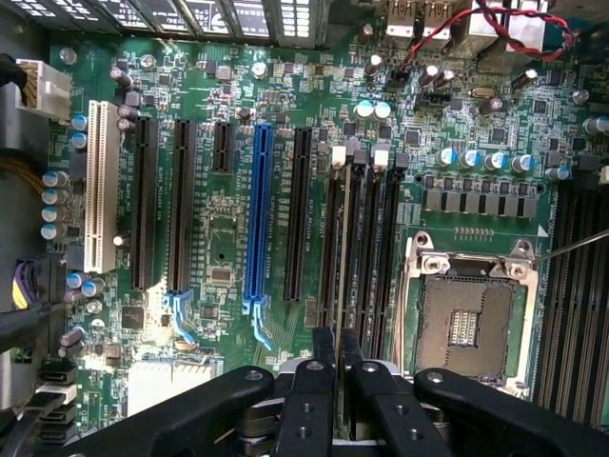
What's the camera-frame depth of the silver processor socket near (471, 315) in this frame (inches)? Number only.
8.1
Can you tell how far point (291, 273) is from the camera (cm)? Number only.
19.3
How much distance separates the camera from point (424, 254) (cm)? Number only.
19.6
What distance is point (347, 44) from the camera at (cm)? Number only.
19.3
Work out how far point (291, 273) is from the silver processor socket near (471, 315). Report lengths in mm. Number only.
102
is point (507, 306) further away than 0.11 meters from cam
yes
